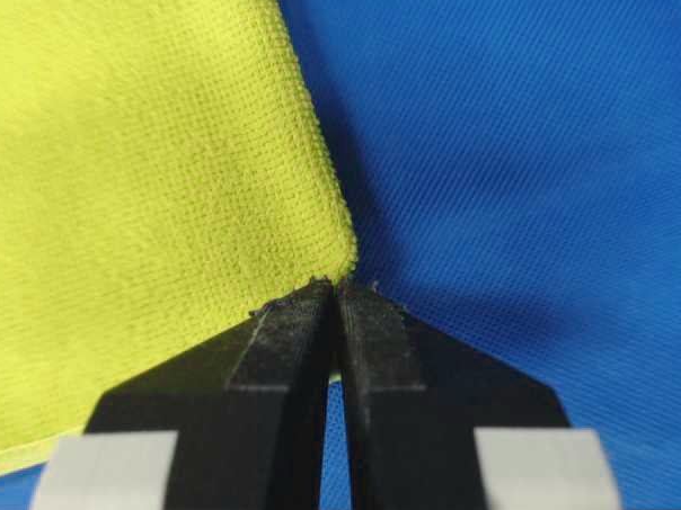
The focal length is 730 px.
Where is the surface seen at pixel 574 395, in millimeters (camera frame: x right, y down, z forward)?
(56, 34, 173)

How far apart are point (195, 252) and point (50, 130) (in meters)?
0.05

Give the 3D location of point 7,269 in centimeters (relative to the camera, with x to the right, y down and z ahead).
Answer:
(-7.8, 0.3, 17.3)

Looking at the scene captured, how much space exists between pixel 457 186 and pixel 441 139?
0.01 m

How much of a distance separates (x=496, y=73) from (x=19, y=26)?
11.6 centimetres

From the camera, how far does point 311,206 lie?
0.17 meters

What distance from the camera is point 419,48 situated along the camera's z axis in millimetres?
177

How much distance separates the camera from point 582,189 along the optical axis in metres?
0.17

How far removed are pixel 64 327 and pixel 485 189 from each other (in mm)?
104

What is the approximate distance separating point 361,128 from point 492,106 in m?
0.03

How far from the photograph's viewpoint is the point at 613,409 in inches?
6.70

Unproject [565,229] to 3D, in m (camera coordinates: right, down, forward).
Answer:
(0.053, -0.006, 0.173)

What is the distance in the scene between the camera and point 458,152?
0.17 metres

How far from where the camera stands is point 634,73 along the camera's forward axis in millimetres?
173

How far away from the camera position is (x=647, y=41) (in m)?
0.17

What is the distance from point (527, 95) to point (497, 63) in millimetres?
10

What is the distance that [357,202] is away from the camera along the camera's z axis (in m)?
0.17

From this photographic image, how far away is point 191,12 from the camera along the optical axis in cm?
17.9
